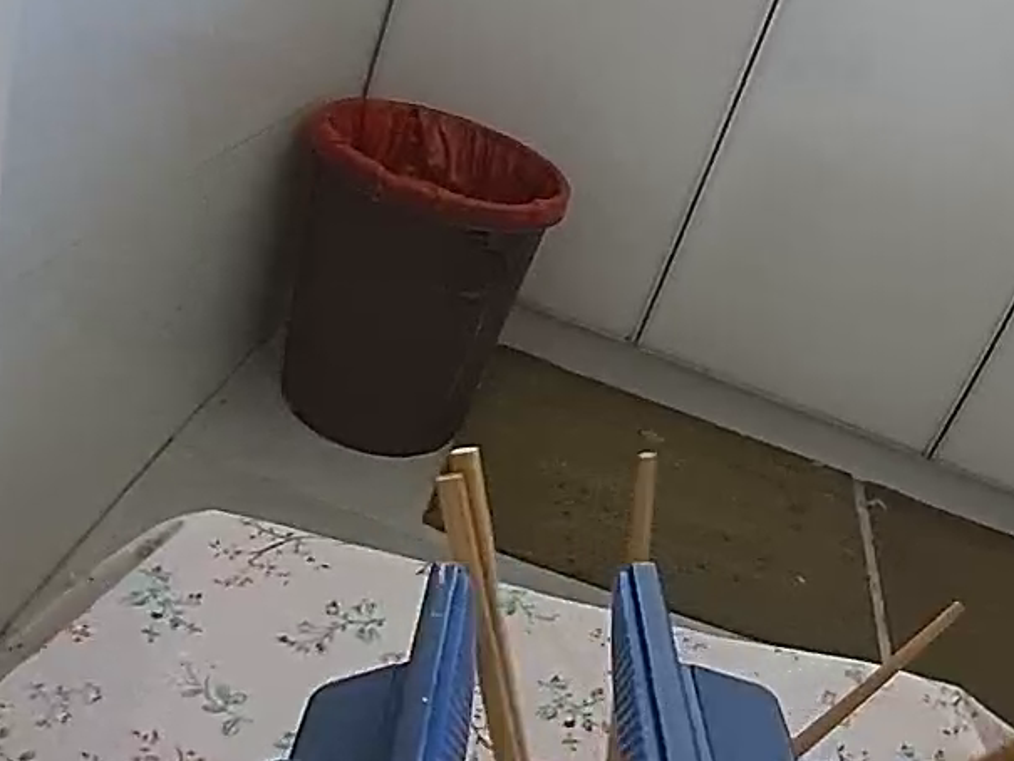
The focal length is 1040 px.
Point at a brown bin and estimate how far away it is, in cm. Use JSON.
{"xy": [424, 228], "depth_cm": 91.0}
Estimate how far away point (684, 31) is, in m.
1.075
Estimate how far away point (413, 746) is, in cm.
8.6
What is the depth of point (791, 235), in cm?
115.9
